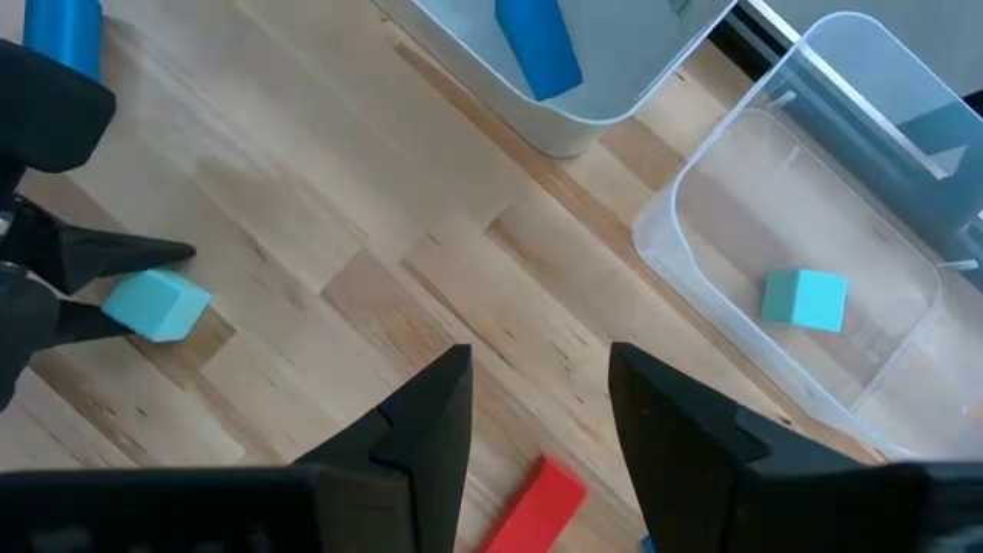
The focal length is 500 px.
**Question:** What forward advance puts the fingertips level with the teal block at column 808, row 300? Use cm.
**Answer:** 14.9 cm

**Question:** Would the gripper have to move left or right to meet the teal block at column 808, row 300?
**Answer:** Right

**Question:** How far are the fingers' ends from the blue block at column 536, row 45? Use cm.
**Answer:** 23.6 cm

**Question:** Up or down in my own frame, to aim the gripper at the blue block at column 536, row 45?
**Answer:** Up

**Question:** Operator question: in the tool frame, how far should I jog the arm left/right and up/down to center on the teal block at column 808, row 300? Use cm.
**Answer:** 15.4 cm to the right; 4.9 cm down

